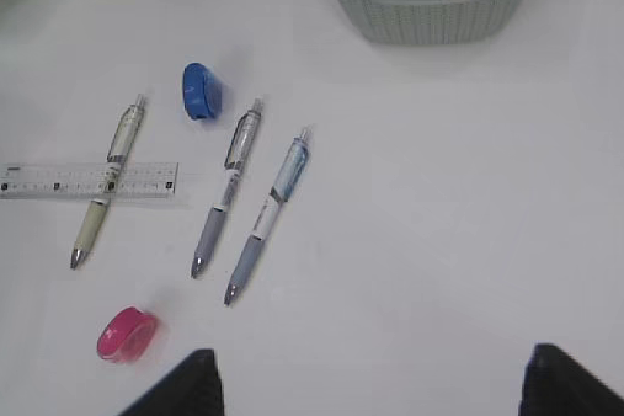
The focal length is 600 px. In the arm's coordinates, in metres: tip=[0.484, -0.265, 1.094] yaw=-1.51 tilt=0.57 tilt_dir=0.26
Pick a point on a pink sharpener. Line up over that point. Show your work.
Pink sharpener: at (127, 335)
Where the gripper would land: (417, 329)
Offset right in the picture ≈ -0.203 m
Offset up in the picture ≈ -0.001 m
Picture right, in the arm's axes = (cos(yaw), sin(yaw)) = (cos(-1.51), sin(-1.51)) = (0.061, -0.998)
Picture up, in the arm's axes = (-sin(yaw), cos(yaw)) = (0.998, 0.061)
Move = offset right × picture right + offset up × picture up = -0.203 × (0.061, -0.998) + (-0.001) × (0.998, 0.061) = (-0.013, 0.203) m
New position = tip + move = (0.484, -0.265) + (-0.013, 0.203) = (0.471, -0.062) m
Distance to move = √((-0.013)² + 0.203²) = 0.203 m
Lined up already (within 0.02 m)? 0.203 ≥ 0.02, so no
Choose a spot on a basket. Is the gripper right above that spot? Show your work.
Basket: at (394, 3)
Where the gripper would land: (417, 329)
Offset right in the picture ≈ -0.009 m
Offset up in the picture ≈ 0.219 m
Picture right, in the arm's axes = (cos(yaw), sin(yaw)) = (cos(-1.51), sin(-1.51)) = (0.061, -0.998)
Picture up, in the arm's axes = (-sin(yaw), cos(yaw)) = (0.998, 0.061)
Move = offset right × picture right + offset up × picture up = -0.009 × (0.061, -0.998) + 0.219 × (0.998, 0.061) = (0.218, 0.022) m
New position = tip + move = (0.484, -0.265) + (0.218, 0.022) = (0.702, -0.243) m
Distance to move = √(0.218² + 0.022²) = 0.219 m
Lined up (within 0.02 m)? 0.219 ≥ 0.02, so no
